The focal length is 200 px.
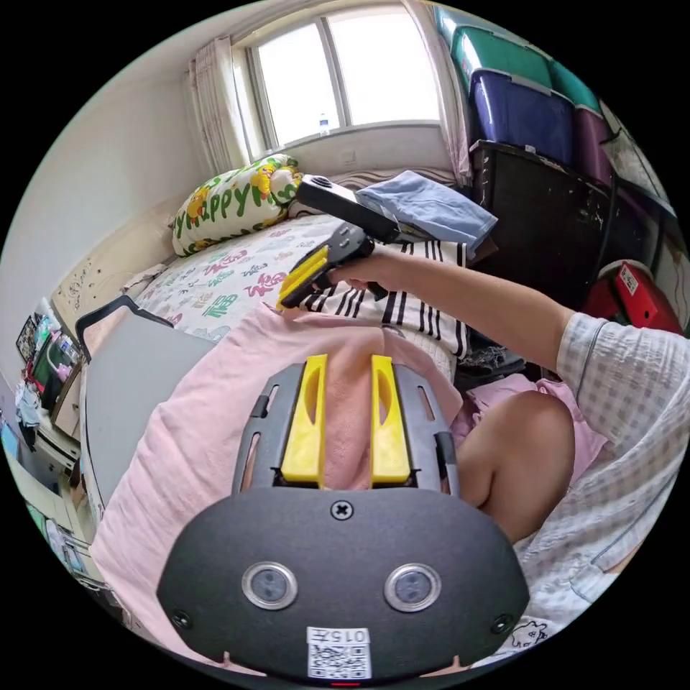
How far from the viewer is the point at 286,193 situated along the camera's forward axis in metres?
0.96

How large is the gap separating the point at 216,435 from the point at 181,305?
1.975 feet

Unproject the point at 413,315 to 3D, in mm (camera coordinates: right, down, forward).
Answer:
(111, -59, 327)

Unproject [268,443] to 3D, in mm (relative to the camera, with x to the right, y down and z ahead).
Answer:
(-30, 35, 68)

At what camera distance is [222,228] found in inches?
39.96

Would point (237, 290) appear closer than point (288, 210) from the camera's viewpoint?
Yes

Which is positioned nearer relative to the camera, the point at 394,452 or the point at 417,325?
the point at 394,452

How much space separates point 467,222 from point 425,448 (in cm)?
63.1

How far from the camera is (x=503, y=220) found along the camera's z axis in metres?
0.50

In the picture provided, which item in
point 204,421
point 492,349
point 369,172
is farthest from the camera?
point 369,172

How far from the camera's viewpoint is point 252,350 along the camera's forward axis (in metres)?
0.28

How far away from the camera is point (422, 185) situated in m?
0.51

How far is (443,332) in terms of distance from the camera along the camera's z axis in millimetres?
326

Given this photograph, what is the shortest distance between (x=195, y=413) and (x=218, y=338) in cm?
19.4

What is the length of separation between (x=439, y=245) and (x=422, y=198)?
0.668 ft

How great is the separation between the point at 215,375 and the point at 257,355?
73mm

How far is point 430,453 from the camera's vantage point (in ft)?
0.21

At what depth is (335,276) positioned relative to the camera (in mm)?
225

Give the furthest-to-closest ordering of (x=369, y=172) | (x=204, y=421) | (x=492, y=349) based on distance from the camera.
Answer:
(x=369, y=172) → (x=492, y=349) → (x=204, y=421)

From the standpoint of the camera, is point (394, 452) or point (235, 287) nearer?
point (394, 452)

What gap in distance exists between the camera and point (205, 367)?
0.905 feet

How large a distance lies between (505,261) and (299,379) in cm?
81.5

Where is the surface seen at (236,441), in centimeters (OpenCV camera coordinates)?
(-12.1, 9.9, 18.7)
